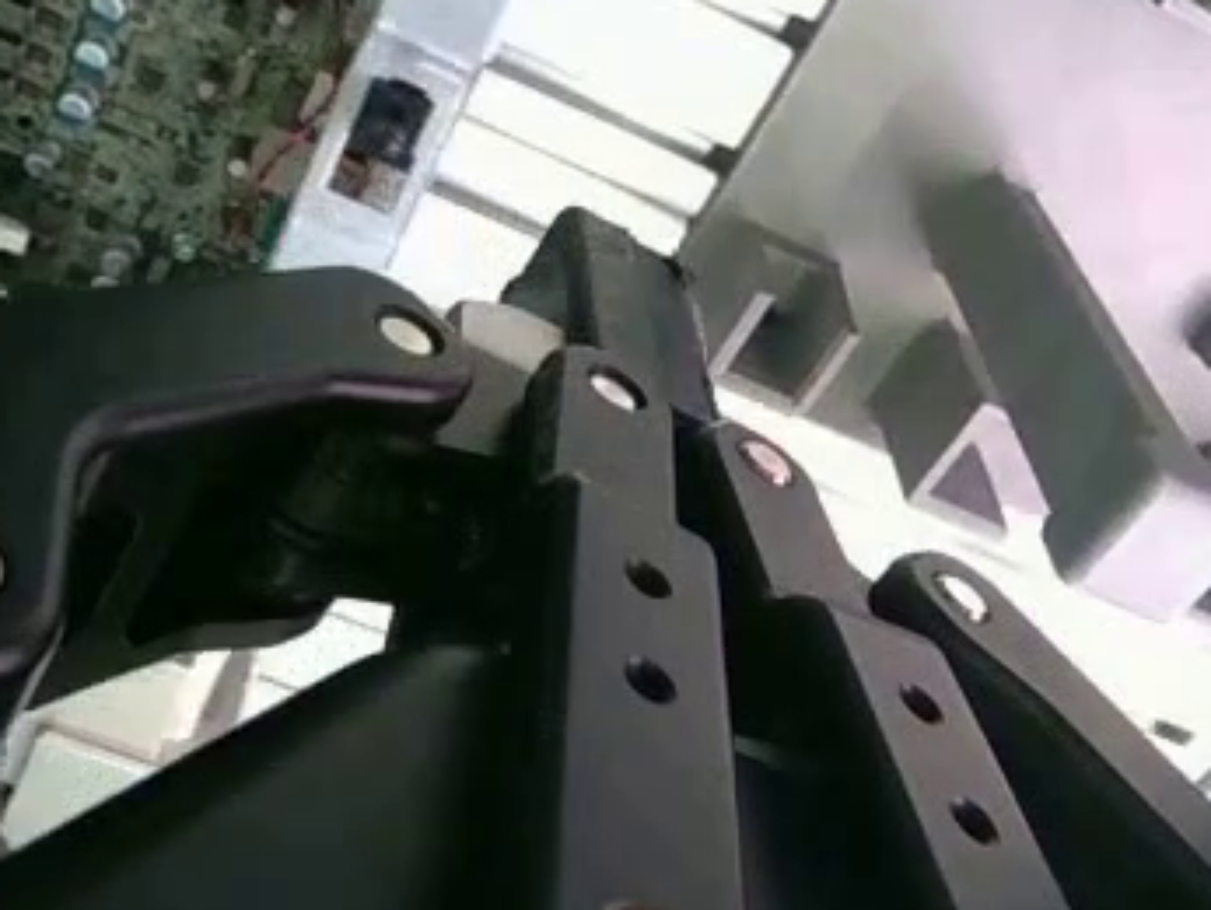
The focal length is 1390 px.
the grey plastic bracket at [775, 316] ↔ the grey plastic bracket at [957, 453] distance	0.061 m
